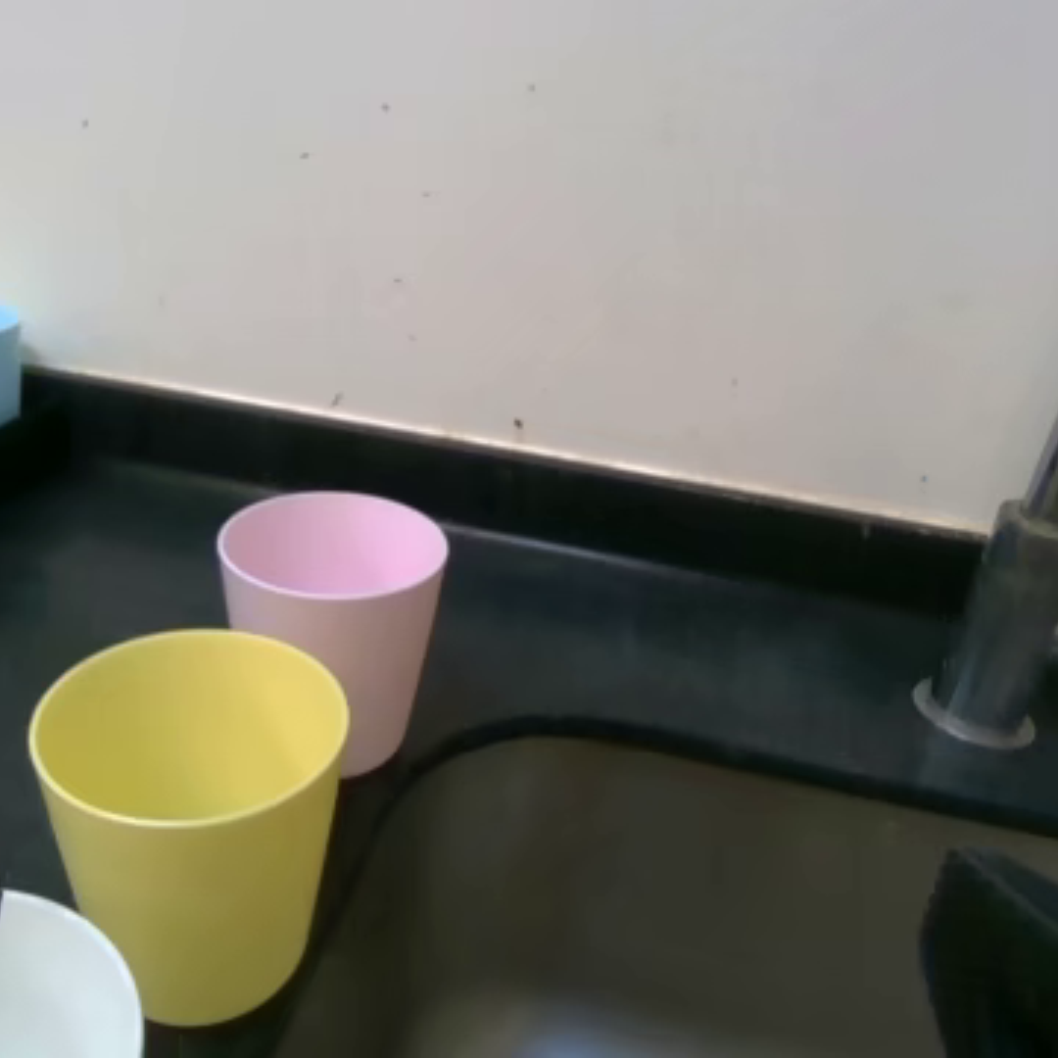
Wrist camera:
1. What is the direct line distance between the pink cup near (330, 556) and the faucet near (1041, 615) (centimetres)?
27.1 cm
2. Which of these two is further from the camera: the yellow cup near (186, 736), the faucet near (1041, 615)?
the faucet
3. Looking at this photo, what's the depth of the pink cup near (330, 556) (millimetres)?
362 mm
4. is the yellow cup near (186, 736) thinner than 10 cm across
yes
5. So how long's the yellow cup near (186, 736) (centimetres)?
9.9 cm
